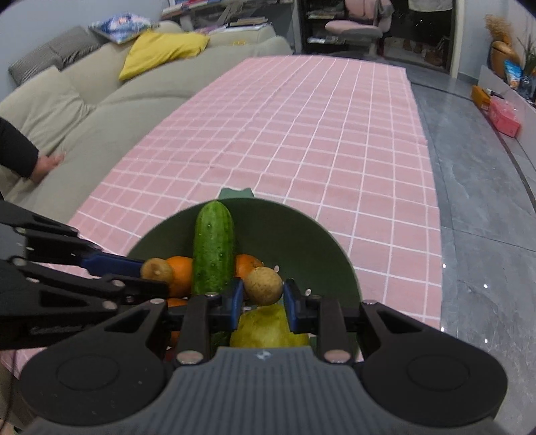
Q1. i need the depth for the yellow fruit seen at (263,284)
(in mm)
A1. 141

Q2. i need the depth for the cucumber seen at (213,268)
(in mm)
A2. 184

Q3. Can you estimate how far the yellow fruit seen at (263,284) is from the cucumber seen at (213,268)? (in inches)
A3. 2.2

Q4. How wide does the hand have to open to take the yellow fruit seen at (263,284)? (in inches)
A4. 0.9

